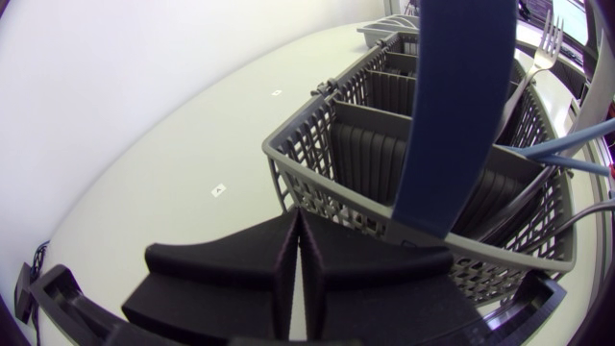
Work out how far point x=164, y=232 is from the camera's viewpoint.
22.5 cm
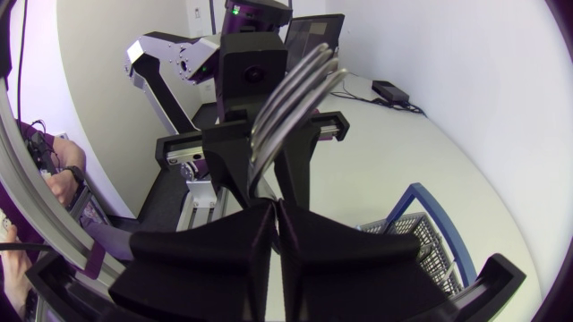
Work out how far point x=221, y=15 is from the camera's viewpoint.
214.6 cm
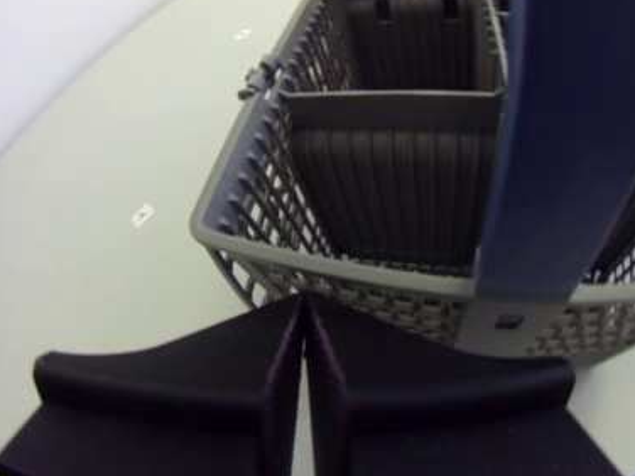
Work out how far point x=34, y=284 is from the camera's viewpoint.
26.6 cm
